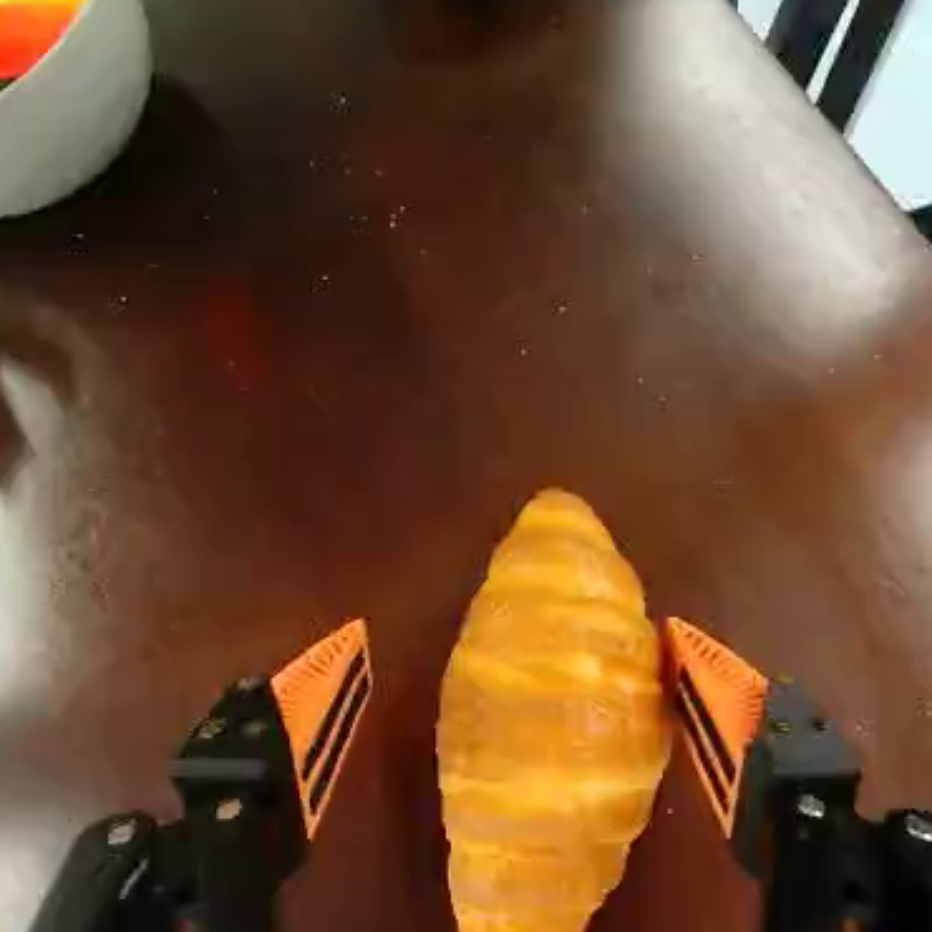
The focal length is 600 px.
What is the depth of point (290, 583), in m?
0.22
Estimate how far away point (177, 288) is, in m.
0.27
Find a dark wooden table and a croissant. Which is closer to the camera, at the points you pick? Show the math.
Dark wooden table: pixel (870, 545), depth ~ 20.2 cm
Croissant: pixel (552, 741), depth ~ 15.6 cm
Depths: 15.6 < 20.2
Answer: croissant
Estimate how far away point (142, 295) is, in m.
0.27
